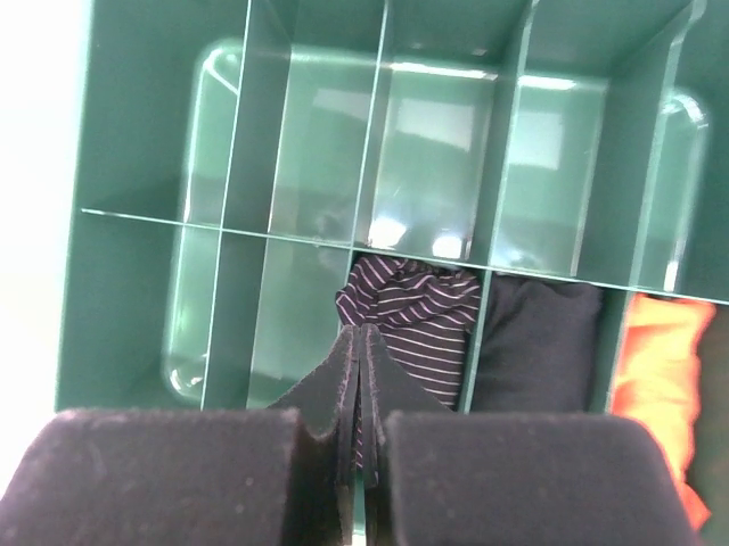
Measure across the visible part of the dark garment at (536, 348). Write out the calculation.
Physical span ≈ 4.8 cm
Endpoints: (483, 341), (594, 356)
Apparent span = √((594 − 483)² + (356 − 341)²) = 112 px
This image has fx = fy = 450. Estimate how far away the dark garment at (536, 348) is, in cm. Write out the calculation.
Depth = focal length × physical span ÷ apparent span = 450 × 4.8 ÷ 112 = 19.3 cm
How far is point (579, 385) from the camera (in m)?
0.194
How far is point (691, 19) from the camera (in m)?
0.174
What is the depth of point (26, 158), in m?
0.272
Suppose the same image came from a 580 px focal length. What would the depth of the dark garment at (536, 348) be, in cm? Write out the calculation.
Depth = focal length × physical span ÷ apparent span = 580 × 4.8 ÷ 112 = 24.9 cm
